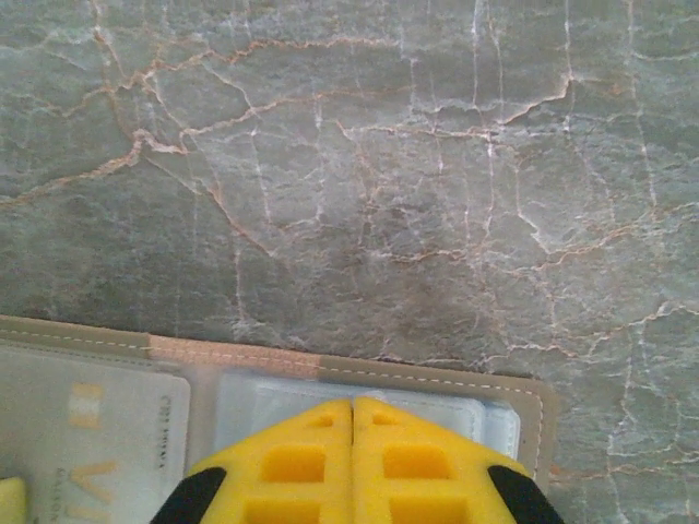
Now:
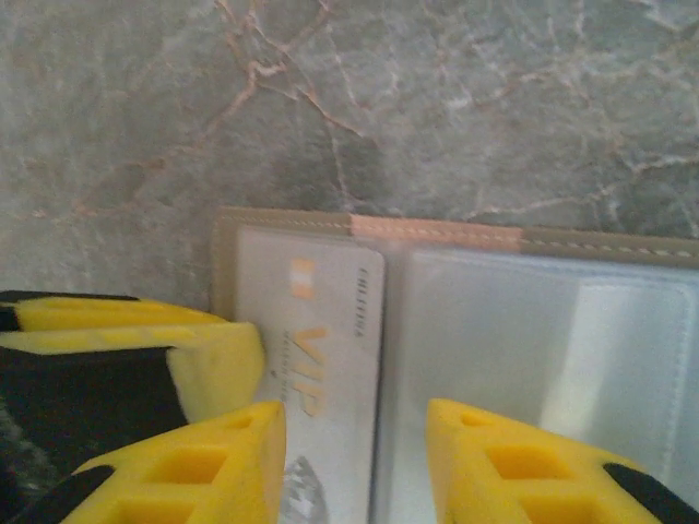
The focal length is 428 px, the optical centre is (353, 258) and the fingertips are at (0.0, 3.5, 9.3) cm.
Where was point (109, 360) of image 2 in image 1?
out of view
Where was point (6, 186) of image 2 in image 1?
out of view
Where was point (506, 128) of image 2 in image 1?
[418, 289]
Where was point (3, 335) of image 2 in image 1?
out of view
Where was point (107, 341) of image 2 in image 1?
out of view
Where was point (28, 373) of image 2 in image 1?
out of view
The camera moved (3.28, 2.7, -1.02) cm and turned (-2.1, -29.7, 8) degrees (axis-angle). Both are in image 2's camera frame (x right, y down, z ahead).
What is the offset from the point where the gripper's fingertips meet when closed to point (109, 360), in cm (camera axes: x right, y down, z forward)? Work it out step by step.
Match in image 1: out of view, so can't triangulate
Depth ~ 8.8 cm
Right of the camera = (x - centre x) * depth / focal length = (109 - 353) * 8.8 / 428 = -5.0 cm
Down from the camera = (y - centre y) * depth / focal length = (360 - 258) * 8.8 / 428 = 2.1 cm
Offset = (right, down, depth) - fingertips = (-5.0, 2.1, 8.8) - (0.0, 3.5, 9.3) = (-5.0, -1.4, -0.5) cm
Between the fingers? no
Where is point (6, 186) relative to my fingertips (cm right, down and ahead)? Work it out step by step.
Match in image 1: out of view, so can't triangulate
Depth ~ 24.0 cm
Right of the camera ~ -19.7 cm
Down from the camera ~ -4.1 cm
Offset = (right, down, depth) - fingertips = (-19.7, -4.1, 24.0) - (0.0, 3.5, 9.3) = (-19.7, -7.6, 14.7) cm
Between the fingers? no
